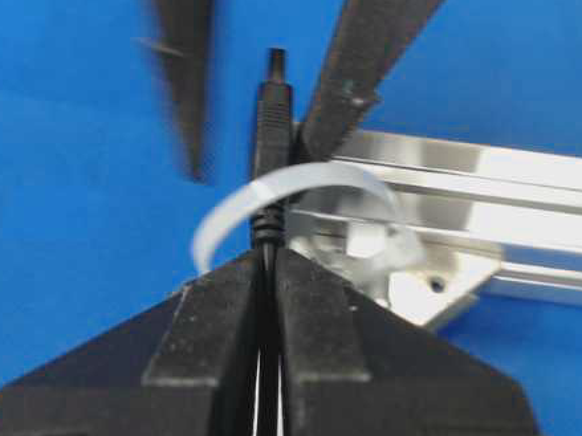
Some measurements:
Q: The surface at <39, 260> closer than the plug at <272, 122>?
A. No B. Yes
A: A.
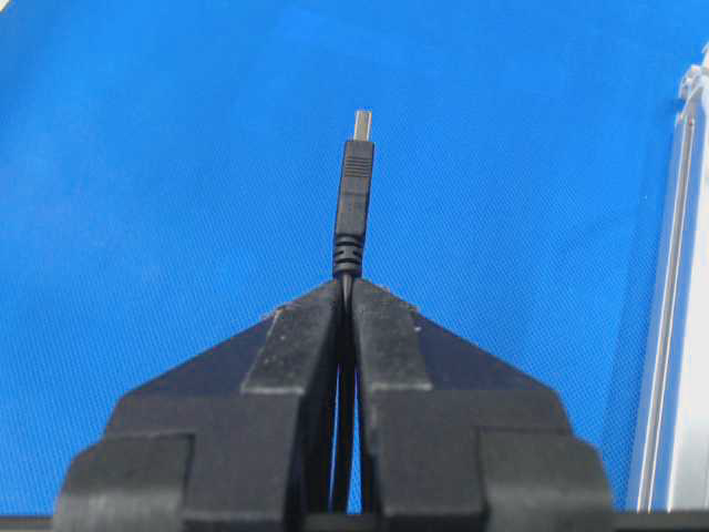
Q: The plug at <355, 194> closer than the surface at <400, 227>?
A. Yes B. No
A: A.
